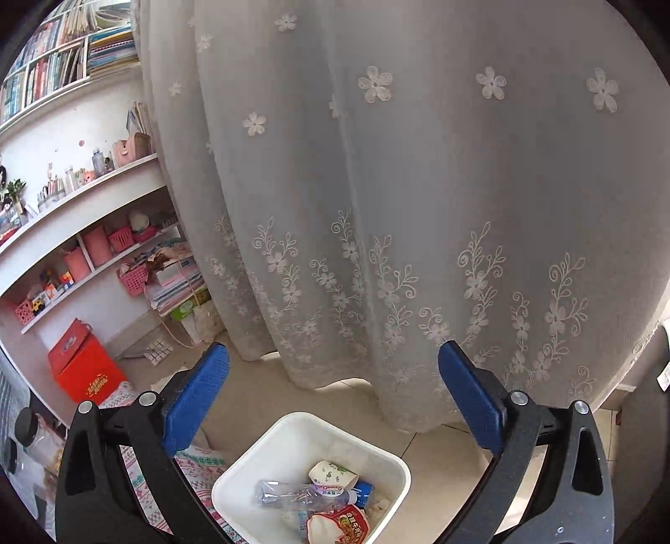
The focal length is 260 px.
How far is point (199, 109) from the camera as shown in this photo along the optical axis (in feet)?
1.45

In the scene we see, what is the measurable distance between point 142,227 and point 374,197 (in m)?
1.00

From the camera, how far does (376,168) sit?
24.6 cm

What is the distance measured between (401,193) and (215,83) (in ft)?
1.22

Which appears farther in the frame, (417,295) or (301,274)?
(301,274)

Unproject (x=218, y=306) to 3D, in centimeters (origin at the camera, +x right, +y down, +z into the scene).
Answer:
(-34.7, 9.8, 70.9)

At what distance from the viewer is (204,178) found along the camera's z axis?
0.54 m

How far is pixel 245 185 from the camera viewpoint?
1.329 ft

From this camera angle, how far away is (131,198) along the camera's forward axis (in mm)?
613

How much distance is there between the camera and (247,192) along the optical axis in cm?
41.0

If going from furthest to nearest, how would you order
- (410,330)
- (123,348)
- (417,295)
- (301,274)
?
(123,348) > (301,274) > (410,330) > (417,295)

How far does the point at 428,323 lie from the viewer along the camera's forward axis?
0.32 metres

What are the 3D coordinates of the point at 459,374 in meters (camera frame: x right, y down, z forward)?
(0.047, 0.038, 0.085)

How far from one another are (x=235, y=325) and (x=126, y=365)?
72.2cm

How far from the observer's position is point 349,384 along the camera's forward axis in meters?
0.69

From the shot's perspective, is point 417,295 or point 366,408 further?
point 366,408

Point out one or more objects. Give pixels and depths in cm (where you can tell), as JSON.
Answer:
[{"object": "crushed plastic bottle", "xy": [302, 496]}, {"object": "lace curtain", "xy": [419, 188]}, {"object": "paper cup", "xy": [331, 475], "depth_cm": 39.3}, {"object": "red snack wrapper", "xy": [339, 525]}]

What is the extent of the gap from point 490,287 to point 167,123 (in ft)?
2.47
